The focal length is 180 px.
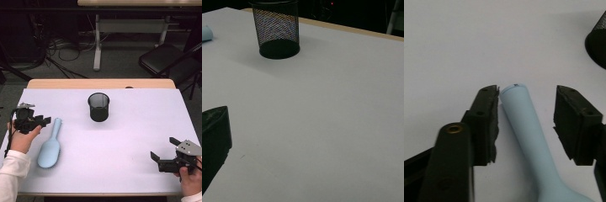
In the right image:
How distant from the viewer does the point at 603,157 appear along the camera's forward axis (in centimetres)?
7.0

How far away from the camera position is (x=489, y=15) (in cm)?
26.9

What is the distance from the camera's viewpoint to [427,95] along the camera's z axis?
7.74 inches

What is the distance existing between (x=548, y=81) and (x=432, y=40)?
15.4 cm

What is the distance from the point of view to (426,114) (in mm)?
187

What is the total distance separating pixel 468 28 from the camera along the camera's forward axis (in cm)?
25.0

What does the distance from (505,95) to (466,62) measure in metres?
0.07

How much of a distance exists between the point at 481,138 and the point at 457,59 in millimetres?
164

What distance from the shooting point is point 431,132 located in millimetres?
180

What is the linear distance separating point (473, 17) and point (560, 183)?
237 mm

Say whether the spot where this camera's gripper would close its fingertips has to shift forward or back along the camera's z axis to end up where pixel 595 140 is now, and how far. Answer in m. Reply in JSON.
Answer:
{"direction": "back", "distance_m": 0.033}

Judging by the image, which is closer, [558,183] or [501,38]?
[558,183]

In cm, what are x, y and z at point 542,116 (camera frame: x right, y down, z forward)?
(4.2, 1.8, 20.4)

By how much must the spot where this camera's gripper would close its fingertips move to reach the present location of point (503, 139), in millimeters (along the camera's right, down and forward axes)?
(-17, 37, 76)

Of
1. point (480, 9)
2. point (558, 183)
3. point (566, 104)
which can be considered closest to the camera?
point (566, 104)

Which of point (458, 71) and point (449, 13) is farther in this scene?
point (449, 13)

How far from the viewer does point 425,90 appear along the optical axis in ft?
0.65

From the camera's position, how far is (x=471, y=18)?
260 mm

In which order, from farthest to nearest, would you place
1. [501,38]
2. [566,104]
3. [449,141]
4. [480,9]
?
1. [480,9]
2. [501,38]
3. [566,104]
4. [449,141]

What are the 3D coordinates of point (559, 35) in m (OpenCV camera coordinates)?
(0.082, -0.100, 0.272)

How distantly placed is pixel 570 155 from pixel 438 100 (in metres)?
0.15

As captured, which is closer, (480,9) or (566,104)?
(566,104)

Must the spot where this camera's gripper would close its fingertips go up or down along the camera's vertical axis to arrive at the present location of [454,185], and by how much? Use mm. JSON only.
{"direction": "down", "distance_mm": 21}

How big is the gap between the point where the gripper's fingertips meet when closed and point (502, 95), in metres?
0.08

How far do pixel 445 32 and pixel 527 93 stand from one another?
138 millimetres

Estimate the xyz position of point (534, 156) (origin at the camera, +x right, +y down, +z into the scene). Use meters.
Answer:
(0.026, 0.049, 0.161)

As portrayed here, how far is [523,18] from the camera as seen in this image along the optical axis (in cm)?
27.7
